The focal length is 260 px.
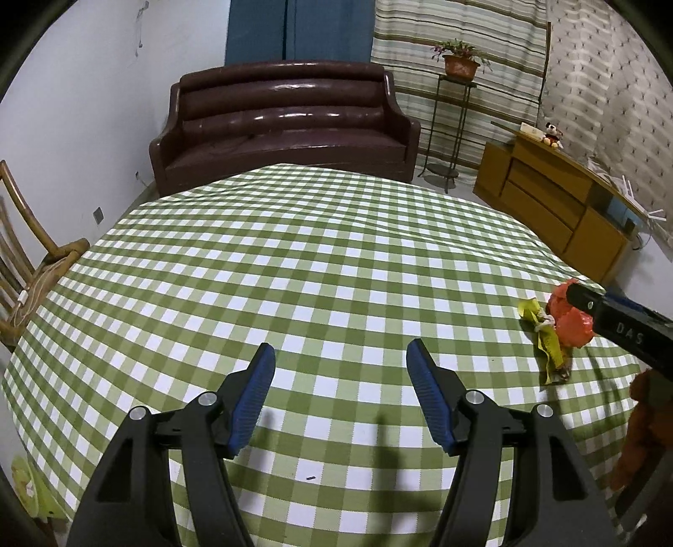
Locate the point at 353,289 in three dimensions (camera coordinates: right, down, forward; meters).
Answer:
(0.011, 0.005, 0.228)

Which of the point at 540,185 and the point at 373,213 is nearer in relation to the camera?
the point at 373,213

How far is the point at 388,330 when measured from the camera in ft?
0.649

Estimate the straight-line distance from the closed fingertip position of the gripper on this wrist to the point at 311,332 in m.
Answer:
0.066

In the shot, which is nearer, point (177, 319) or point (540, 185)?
point (177, 319)

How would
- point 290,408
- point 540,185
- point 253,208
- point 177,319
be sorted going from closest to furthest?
point 290,408 → point 177,319 → point 253,208 → point 540,185

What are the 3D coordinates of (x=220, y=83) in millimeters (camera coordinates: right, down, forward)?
(-919, -1536, 1371)

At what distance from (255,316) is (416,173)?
218.0 centimetres

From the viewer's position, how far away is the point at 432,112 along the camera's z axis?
1729 mm

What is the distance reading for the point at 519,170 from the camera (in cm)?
133.6

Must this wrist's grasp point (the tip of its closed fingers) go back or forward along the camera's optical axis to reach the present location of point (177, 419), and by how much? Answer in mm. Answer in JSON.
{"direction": "back", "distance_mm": 65}

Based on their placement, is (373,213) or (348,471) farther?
(373,213)

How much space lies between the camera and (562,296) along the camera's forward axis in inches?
7.16

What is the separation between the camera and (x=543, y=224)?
4.117 feet

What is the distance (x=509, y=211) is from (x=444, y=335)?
1859 mm

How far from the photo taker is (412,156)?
1663 millimetres

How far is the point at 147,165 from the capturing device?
1.607 m

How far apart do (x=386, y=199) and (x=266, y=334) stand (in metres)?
0.295

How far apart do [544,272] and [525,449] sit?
30.3 centimetres

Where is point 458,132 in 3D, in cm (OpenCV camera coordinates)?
(96.0, -122.6, 168.1)

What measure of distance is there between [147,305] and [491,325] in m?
0.322

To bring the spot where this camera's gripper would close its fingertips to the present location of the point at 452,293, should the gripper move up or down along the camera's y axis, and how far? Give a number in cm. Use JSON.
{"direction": "up", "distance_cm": 2.5}

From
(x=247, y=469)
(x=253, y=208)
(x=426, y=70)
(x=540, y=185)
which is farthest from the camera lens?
(x=426, y=70)

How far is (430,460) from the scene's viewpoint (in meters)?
0.126

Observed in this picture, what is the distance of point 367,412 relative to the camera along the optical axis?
0.492ft

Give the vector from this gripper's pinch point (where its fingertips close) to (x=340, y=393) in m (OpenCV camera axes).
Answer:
(0.001, 0.037, 0.029)

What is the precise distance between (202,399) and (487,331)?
21.6 cm
